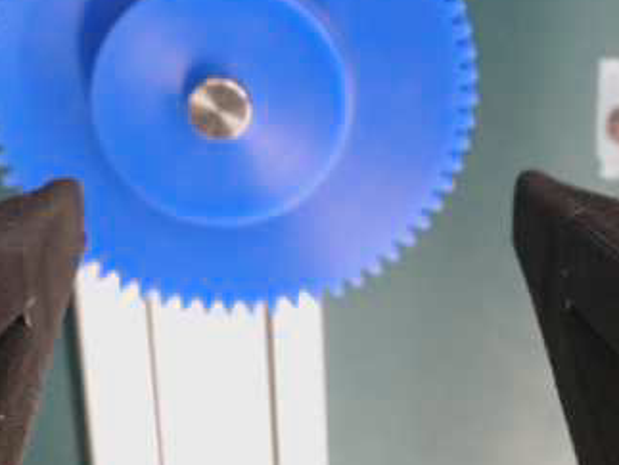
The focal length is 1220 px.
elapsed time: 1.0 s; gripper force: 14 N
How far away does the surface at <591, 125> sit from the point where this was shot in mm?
around 321 mm

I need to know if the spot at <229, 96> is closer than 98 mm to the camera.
no

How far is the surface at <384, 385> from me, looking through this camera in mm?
around 352 mm

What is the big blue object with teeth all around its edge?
It's a gear.

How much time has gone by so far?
So far, 1.0 s has elapsed.

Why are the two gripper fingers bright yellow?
They aren't yellow; the gripper fingers are dark, nearly black.

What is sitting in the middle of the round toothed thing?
a shiny metal shaft

